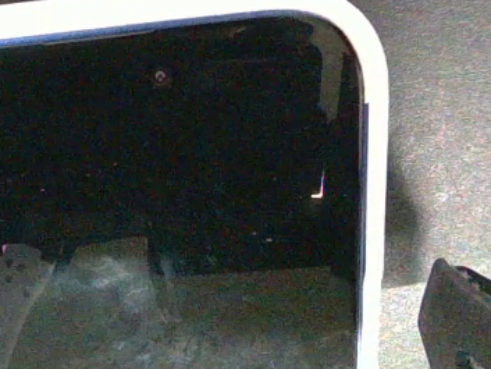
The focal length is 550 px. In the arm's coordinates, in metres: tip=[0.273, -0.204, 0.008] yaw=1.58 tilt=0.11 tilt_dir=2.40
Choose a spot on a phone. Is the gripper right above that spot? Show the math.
Phone: at (117, 192)
Going straight down, the gripper lands at: (173, 294)
Error right in the picture ~ -0.009 m
Error up in the picture ~ 0.024 m
Picture right, in the arm's axes = (cos(yaw), sin(yaw)) = (cos(1.58), sin(1.58)) = (-0.009, 1.000)
Picture up, in the arm's axes = (-sin(yaw), cos(yaw)) = (-1.000, -0.009)
Move = error right * picture right + error up * picture up = -0.009 * (-0.009, 1.000) + 0.024 * (-1.000, -0.009) = (-0.024, -0.009) m
Goal = tip + move = (0.273, -0.204) + (-0.024, -0.009) = (0.249, -0.213) m
Length of the move = sqrt((-0.024)**2 + (-0.009)**2) = 0.026 m
Lined up (within 0.02 m)? 0.026 >= 0.02, so no
